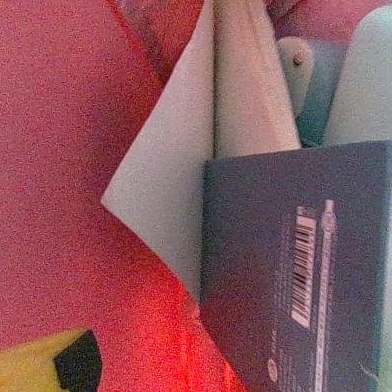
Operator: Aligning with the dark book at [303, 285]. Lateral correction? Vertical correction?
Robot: Right: 0.6 inches, up: 0.0 inches
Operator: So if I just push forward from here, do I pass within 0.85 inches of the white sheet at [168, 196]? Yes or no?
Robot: No
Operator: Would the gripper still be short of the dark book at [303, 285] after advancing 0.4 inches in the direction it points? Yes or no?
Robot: Yes
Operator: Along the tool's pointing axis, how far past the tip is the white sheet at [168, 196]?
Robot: 4.0 inches
